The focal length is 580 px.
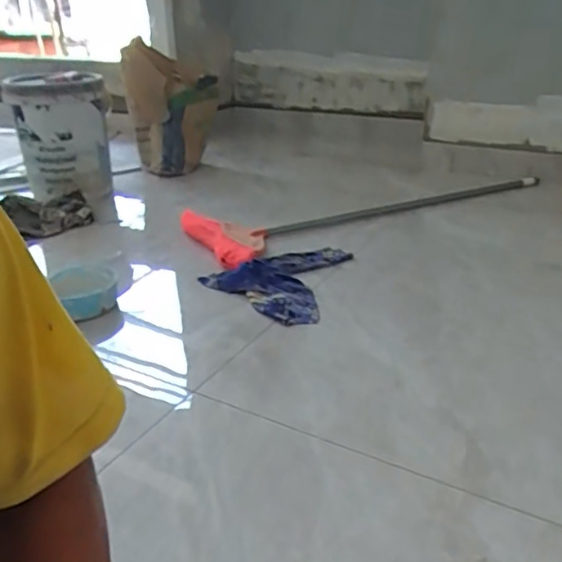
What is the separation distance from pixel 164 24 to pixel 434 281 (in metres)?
1.945

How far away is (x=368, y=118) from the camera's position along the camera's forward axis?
2738mm

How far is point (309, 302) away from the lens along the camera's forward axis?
126.7cm

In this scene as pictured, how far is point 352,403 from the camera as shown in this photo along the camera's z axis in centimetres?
96.4

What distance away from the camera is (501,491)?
2.578 feet

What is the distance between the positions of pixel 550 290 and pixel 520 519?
27.89 inches

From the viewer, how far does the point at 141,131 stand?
90.63 inches

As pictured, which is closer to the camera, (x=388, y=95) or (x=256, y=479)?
(x=256, y=479)

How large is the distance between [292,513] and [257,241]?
93.8 cm

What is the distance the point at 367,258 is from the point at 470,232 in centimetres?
34.1

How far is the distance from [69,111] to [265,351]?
1.236 metres

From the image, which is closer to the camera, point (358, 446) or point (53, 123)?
point (358, 446)

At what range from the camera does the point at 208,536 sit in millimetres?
712

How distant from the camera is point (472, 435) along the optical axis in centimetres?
88.1

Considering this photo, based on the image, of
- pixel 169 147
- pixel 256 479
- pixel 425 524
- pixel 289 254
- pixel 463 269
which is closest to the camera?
pixel 425 524

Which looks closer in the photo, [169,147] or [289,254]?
[289,254]

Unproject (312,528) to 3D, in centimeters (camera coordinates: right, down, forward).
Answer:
(3.9, 30.6, 72.0)

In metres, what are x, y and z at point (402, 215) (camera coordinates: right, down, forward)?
(0.367, -0.199, 1.766)

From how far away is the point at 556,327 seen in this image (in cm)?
116.2

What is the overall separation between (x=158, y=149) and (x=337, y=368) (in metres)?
1.568

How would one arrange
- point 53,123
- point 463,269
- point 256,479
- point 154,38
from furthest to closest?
point 154,38 → point 53,123 → point 463,269 → point 256,479

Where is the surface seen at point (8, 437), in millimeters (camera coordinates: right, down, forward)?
(-146, 84, 314)

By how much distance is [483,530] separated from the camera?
712 millimetres
